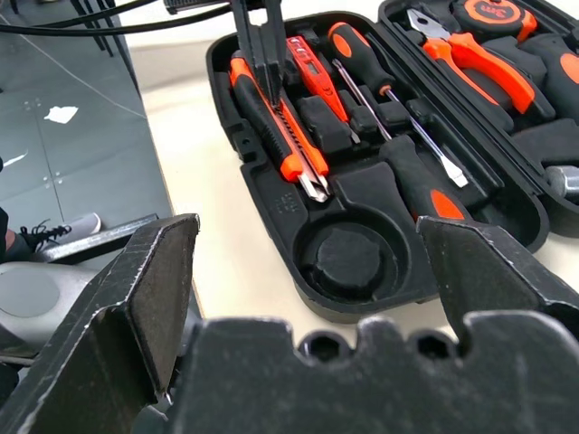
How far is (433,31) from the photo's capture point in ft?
0.949

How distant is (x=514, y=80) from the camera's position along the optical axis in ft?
0.816

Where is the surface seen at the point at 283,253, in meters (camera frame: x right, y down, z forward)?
(-0.001, 0.019, 0.181)

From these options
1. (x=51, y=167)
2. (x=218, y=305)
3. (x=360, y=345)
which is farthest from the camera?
(x=51, y=167)

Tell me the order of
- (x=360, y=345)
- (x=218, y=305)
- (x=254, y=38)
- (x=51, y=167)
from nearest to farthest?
1. (x=360, y=345)
2. (x=218, y=305)
3. (x=254, y=38)
4. (x=51, y=167)

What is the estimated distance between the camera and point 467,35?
275 millimetres

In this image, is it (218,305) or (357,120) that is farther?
(357,120)

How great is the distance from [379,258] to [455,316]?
3.99 inches

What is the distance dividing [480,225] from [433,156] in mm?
162

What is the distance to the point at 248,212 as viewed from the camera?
22.3 centimetres

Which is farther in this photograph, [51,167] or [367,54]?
[51,167]

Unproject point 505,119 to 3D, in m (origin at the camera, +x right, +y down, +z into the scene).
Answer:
(0.141, -0.062, 0.228)

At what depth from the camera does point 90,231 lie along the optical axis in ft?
3.607

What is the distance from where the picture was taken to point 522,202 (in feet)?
0.637

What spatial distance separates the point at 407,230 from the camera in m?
0.190

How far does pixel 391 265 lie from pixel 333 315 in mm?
41

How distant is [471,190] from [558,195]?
0.139 ft

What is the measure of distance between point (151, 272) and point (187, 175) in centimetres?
18.4

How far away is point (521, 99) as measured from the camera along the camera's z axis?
0.245 m

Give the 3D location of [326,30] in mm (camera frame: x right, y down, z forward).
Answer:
(35, -159, 305)

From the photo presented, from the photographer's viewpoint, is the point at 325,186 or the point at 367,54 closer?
the point at 325,186

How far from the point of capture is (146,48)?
33.0 centimetres

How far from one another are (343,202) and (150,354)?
156 millimetres
